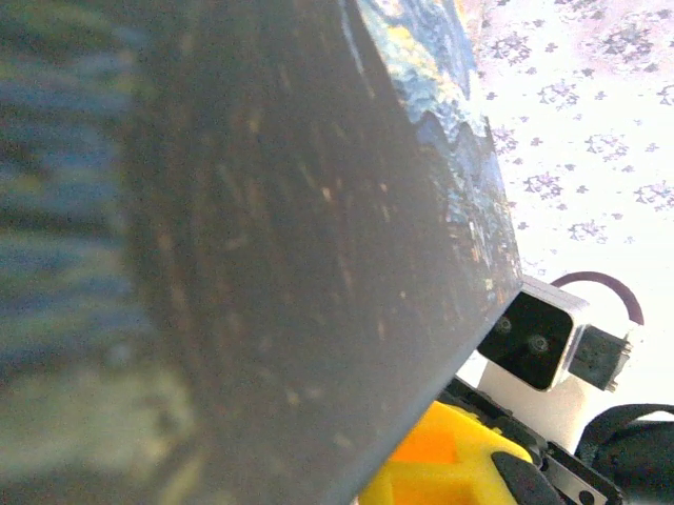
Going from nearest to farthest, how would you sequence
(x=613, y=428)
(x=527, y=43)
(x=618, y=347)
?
(x=618, y=347) < (x=613, y=428) < (x=527, y=43)

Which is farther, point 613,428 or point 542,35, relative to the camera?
point 542,35

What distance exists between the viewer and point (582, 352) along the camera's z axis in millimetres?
180

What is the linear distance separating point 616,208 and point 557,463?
458 mm

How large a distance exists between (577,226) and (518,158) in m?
0.122

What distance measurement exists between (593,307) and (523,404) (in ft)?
0.185

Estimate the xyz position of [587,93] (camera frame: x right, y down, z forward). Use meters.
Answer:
(0.308, -0.202, 0.514)

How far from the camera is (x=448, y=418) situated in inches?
2.85

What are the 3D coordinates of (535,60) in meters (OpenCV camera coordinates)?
(0.251, -0.251, 0.532)

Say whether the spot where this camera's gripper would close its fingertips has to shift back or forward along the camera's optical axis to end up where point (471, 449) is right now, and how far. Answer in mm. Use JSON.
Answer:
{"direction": "back", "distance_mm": 30}

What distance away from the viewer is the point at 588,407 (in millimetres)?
189

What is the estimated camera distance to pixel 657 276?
0.524 m

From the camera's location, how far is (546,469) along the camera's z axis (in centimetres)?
18.2

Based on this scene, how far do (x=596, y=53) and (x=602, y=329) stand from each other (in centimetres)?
46.9

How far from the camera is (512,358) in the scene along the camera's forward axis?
192mm

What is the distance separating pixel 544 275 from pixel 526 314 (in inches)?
17.80

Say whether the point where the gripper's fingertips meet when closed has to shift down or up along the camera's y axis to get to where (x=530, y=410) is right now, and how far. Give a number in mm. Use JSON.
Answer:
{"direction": "down", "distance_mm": 41}

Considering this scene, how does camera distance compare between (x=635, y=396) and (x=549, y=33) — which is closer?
(x=549, y=33)

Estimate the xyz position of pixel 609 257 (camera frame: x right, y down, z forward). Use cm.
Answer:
(35.6, 0.5, 54.5)

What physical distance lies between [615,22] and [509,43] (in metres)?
0.118

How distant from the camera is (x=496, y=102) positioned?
56.6 centimetres

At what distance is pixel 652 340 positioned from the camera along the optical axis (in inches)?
21.40

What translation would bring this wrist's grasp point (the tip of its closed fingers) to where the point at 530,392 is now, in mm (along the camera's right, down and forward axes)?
(89, 32, 103)

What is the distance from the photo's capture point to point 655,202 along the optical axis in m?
0.507

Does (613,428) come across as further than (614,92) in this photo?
No

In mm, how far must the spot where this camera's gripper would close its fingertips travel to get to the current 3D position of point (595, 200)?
564

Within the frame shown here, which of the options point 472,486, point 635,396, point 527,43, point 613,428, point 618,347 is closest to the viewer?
point 472,486
